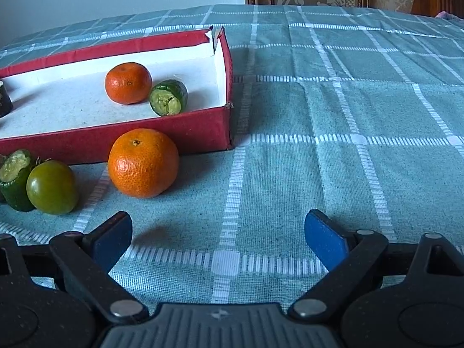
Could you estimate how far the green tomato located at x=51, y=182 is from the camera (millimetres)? 167 millimetres or so.
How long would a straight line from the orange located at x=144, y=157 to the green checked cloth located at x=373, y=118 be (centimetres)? Around 18.7 centimetres.
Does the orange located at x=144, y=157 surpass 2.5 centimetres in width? Yes.
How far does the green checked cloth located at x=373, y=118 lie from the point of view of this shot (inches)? Depth: 9.4 inches.
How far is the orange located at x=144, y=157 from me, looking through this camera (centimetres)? Estimated at 17.2 centimetres.
